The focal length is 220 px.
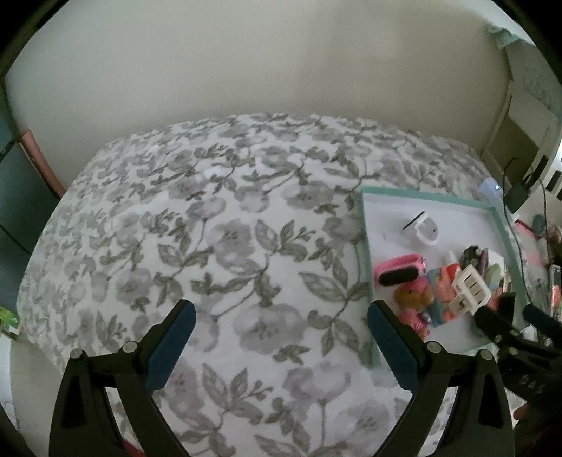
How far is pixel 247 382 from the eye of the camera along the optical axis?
0.191 m

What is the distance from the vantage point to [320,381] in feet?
0.611

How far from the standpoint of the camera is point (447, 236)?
0.258 meters

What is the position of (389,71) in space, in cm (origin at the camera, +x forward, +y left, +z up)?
(35.7, -27.1, 42.1)

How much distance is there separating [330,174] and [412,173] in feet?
0.538

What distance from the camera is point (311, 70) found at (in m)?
0.401

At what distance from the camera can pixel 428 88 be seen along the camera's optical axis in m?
0.355

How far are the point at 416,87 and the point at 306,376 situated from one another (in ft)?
2.134

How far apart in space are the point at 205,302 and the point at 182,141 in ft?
1.352

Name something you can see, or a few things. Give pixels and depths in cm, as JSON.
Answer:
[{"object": "floral bedspread", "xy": [228, 229], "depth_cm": 29.7}, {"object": "tray", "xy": [365, 239], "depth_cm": 25.7}]

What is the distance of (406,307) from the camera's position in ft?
0.645

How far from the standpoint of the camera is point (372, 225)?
0.279 m

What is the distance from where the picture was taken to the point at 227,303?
24.1 cm

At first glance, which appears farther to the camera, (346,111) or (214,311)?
(346,111)

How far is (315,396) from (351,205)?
10.05 inches

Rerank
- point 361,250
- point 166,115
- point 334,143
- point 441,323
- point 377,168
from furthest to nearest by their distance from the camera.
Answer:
1. point 166,115
2. point 334,143
3. point 377,168
4. point 361,250
5. point 441,323

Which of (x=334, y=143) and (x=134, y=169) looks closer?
(x=334, y=143)

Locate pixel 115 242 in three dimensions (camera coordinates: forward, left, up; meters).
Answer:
(0.303, 0.292, 0.000)
